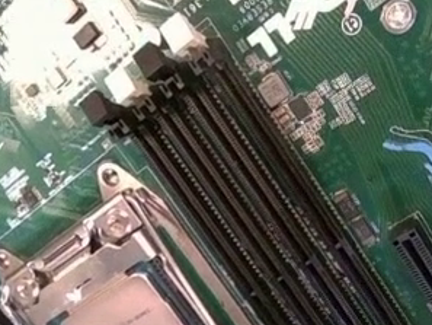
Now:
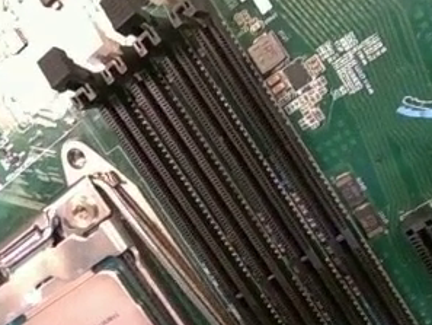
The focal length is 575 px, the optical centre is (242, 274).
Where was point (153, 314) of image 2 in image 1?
[179, 309]
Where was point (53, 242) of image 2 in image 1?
[90, 250]
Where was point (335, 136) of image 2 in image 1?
[333, 159]
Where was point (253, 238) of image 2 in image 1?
[264, 245]
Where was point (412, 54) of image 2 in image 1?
[397, 91]
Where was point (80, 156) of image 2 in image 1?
[114, 175]
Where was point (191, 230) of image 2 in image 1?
[211, 239]
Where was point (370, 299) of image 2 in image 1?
[364, 296]
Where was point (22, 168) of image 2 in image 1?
[63, 185]
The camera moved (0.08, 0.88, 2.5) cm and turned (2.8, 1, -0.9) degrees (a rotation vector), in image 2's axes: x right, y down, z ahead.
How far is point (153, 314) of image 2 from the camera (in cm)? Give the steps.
In image 1: (179, 309)
Lens distortion: small
With the camera's turn undone = (179, 309) rotated by (-2.8, -1, 0.9) degrees = (168, 336)
Disparity in y = 336 - 314 = 22 px
Pixels from centre = 336 - 274 = 62 px
Depth = (focal length * move down - pixels from centre * move ahead) / disparity = (575 * 0.88 - 62 * 2.5) / 22 = (506 - 155) / 22 = 351 / 22 = 16.0 cm
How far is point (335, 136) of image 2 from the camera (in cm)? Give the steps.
In image 1: (333, 159)
Lens distortion: small
With the camera's turn undone = (333, 159) rotated by (-2.8, -1, 0.9) degrees = (324, 190)
Disparity in y = 190 - 136 = 54 px
Pixels from centre = 190 - 274 = -84 px
Depth = (focal length * move down - pixels from centre * move ahead) / disparity = (575 * 0.88 - (-84) * 2.5) / 54 = (506 - (-210)) / 54 = 716 / 54 = 13.3 cm
